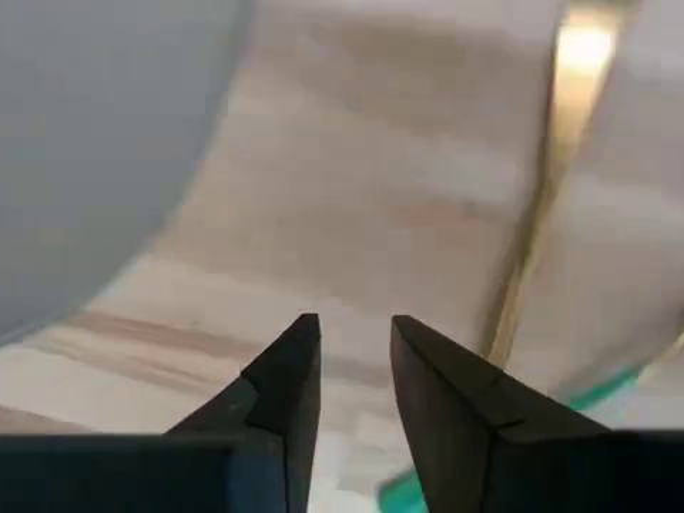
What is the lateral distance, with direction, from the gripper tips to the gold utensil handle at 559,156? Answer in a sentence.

Measured sideways from the fingers, the position of the gold utensil handle at 559,156 is 0.059 meters right.

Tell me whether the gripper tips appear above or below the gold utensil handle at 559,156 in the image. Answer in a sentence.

The gripper tips appear below the gold utensil handle at 559,156 in the image.

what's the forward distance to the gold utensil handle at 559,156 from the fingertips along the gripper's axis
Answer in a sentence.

Along the gripper's pointing direction, the gold utensil handle at 559,156 lies ahead of the fingertips by 0.038 meters.

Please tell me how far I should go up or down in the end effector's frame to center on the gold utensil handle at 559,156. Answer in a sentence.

Measured in the wrist cam image, the gold utensil handle at 559,156's vertical distance from the end effector's aim line is 0.036 meters up.

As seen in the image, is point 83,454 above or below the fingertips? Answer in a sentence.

Point 83,454 appears below the fingertips in the image.

